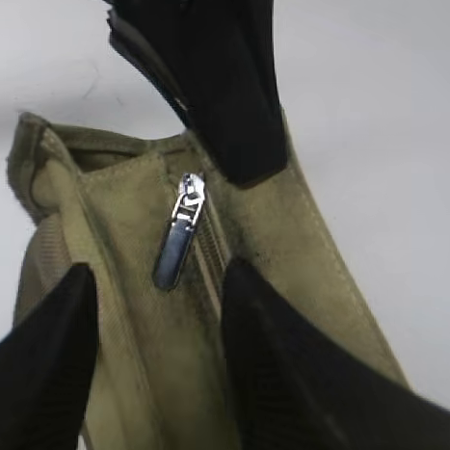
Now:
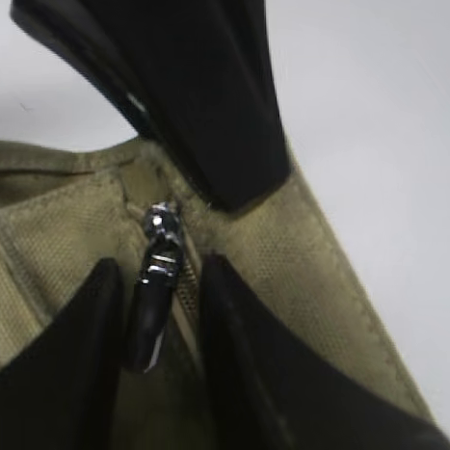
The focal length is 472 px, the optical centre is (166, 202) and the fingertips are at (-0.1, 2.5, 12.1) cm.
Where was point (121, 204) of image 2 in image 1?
[164, 174]
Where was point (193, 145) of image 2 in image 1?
[213, 135]
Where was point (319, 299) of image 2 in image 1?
[305, 250]
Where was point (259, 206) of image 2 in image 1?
[263, 182]
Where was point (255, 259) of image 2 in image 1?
[259, 220]
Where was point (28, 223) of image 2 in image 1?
[101, 184]
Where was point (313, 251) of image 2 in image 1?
[302, 217]
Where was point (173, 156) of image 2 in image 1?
[203, 142]
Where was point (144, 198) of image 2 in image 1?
[181, 171]
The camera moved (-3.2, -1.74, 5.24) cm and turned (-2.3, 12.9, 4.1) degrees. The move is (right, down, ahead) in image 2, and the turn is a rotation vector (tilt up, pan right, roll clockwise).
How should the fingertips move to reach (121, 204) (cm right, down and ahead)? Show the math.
Match in image 1: (164, 174)
Lens distortion: small
With the camera's turn undone = (164, 174) rotated by (2.3, -12.9, -4.1) degrees = (53, 158)
Disparity in x = 53 − 121 = -68 px
Pixels from centre = 53 − 166 = -113 px
Depth = (focal length × move right − pixels from centre × move ahead) / disparity = (472 × (-3.2) − (-113) × 5.24) / (-68) = (-1510.4 − (-592.12)) / (-68) = -918.28 / (-68) = 13.5 cm
Right of the camera = (x − centre x) × depth / focal length = (121 − 166) × 13.5 / 472 = -1.3 cm
Down from the camera = (y − centre y) × depth / focal length = (204 − 202) × 13.5 / 472 = 0.1 cm
Offset = (right, down, depth) − fingertips = (-1.3, 0.1, 13.5) − (-0.1, 2.5, 12.1) = (-1.2, -2.4, 1.4) cm
Would the fingertips close on that exact spot? no
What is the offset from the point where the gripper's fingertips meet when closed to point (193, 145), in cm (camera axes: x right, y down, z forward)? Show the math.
Match in image 1: (213, 135)
Lens distortion: small
With the camera's turn undone = (213, 135) rotated by (2.3, -12.9, -4.1) degrees = (101, 116)
Disparity in x = 101 − 193 = -92 px
Pixels from centre = 101 − 166 = -65 px
Depth = (focal length × move right − pixels from centre × move ahead) / disparity = (472 × (-3.2) − (-65) × 5.24) / (-92) = (-1510.4 − (-340.6)) / (-92) = -1169.8 / (-92) = 12.7 cm
Right of the camera = (x − centre x) × depth / focal length = (193 − 166) × 12.7 / 472 = 0.7 cm
Down from the camera = (y − centre y) × depth / focal length = (145 − 202) × 12.7 / 472 = -1.5 cm
Offset = (right, down, depth) − fingertips = (0.7, -1.5, 12.7) − (-0.1, 2.5, 12.1) = (0.8, -4.0, 0.6) cm
Would the fingertips close on that exact spot? no
